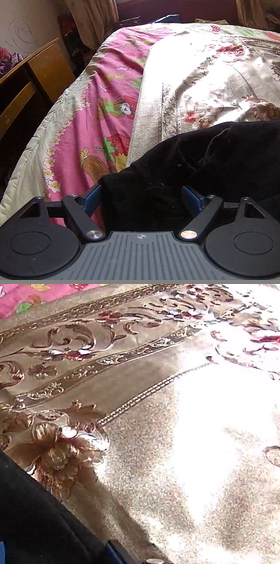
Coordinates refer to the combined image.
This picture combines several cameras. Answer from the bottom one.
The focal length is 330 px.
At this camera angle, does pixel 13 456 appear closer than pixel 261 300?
Yes

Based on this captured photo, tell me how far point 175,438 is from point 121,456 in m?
0.041

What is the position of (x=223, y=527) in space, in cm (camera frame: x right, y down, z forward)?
(4.8, 5.4, 17.2)

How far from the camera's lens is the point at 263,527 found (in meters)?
0.177

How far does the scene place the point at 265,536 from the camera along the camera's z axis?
172 millimetres

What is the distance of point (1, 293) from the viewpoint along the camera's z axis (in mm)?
422

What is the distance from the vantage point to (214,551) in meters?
0.160

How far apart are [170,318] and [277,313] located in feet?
0.639

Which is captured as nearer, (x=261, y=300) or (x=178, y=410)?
(x=178, y=410)

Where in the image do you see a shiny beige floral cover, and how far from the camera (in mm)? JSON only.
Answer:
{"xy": [211, 419], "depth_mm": 239}

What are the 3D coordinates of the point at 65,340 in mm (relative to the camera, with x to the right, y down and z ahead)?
(-69, -82, 306)

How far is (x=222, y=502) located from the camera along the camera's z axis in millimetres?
185

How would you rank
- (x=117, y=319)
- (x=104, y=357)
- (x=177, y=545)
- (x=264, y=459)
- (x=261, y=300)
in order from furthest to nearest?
1. (x=261, y=300)
2. (x=117, y=319)
3. (x=104, y=357)
4. (x=264, y=459)
5. (x=177, y=545)

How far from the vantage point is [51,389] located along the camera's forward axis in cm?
24.1

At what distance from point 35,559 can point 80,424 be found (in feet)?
0.347

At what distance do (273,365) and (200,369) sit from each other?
0.092 metres

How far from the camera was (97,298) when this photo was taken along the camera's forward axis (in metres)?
0.400

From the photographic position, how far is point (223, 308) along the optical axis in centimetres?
41.5
